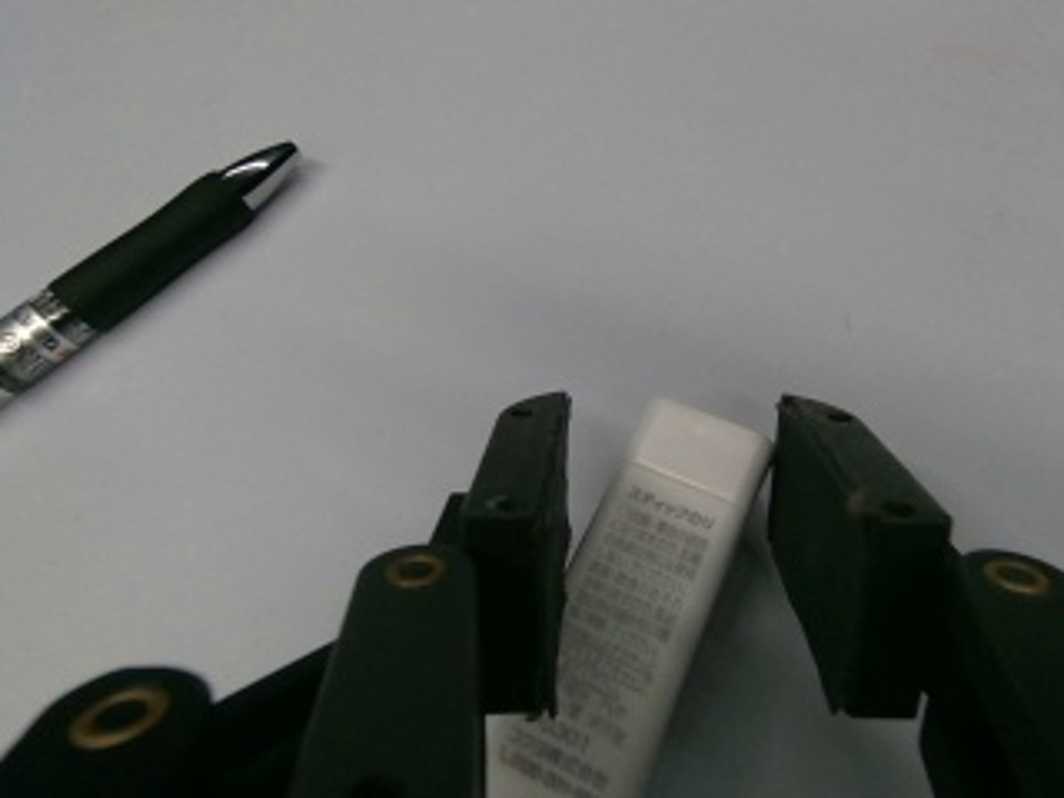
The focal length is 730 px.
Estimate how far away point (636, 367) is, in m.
0.131
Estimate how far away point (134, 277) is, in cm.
14.1
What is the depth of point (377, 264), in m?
0.146
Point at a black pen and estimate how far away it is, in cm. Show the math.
Pixel: (44, 330)
Endpoints: (67, 271), (108, 328)
Size in the image = √((108 − 67)² + (328 − 271)²) = 70 px
Actual size ≈ 1.3 cm
Depth = focal length × actual size / size in the image = 730 × 1.3 / 70 = 13.6 cm
